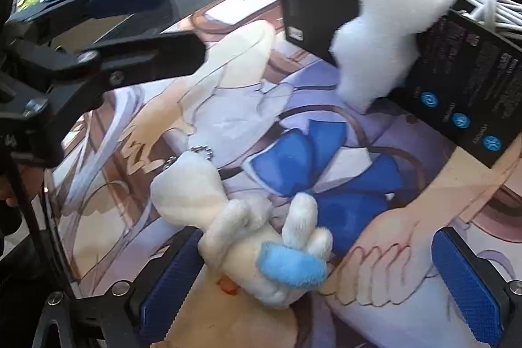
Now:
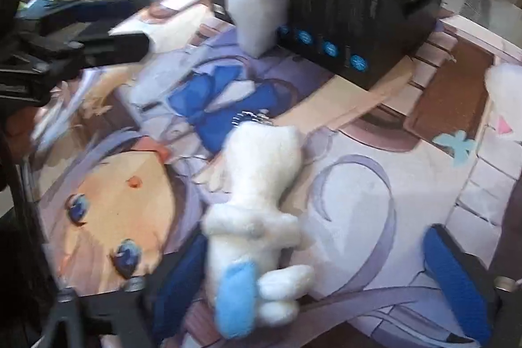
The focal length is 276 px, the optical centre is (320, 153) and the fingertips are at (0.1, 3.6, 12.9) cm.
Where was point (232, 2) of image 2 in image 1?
[343, 41]
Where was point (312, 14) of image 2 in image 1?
[446, 77]
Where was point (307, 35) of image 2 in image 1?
[432, 97]
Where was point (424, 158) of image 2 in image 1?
out of view
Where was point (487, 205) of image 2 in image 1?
out of view
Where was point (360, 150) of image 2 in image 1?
[491, 244]
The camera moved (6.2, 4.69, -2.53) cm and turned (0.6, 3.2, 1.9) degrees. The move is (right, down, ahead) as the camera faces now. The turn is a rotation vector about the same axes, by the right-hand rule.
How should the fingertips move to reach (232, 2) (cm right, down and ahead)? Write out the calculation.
In image 1: (343, 41)
Lens distortion: too large to triangulate
Estimated depth ≈ 15.6 cm
Right of the camera ≈ -5.8 cm
Down from the camera ≈ -10.0 cm
From the fingertips = (right, down, depth) − fingertips = (-5.8, -10.0, 15.6) − (0.1, 3.6, 12.9) = (-5.9, -13.6, 2.7) cm
If I closed now, would that point be between the fingertips? no
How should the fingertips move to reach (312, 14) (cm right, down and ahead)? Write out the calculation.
In image 1: (446, 77)
Lens distortion: too large to triangulate
Estimated depth ≈ 15.3 cm
Right of the camera ≈ -0.5 cm
Down from the camera ≈ -8.5 cm
From the fingertips = (right, down, depth) − fingertips = (-0.5, -8.5, 15.3) − (0.1, 3.6, 12.9) = (-0.6, -12.1, 2.4) cm
If I closed now, would that point be between the fingertips? no
